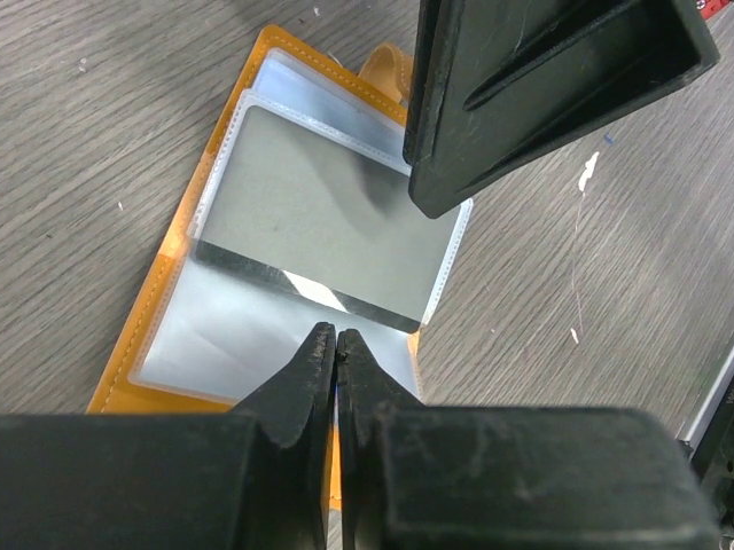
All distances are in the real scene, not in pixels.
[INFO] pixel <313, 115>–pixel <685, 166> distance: 257 millimeters
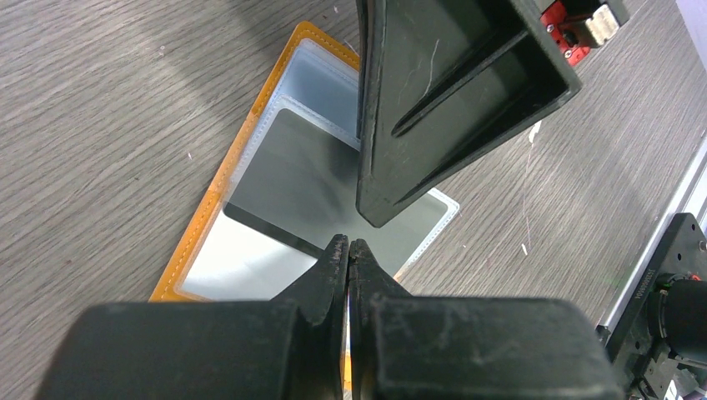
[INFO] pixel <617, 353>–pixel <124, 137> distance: 345 millimeters
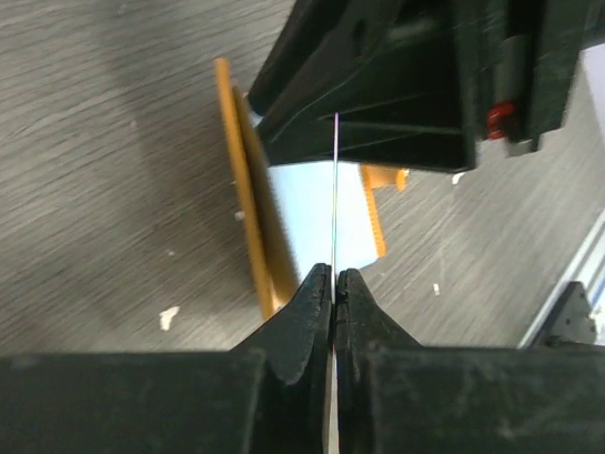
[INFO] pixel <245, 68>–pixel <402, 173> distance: 102 millimeters
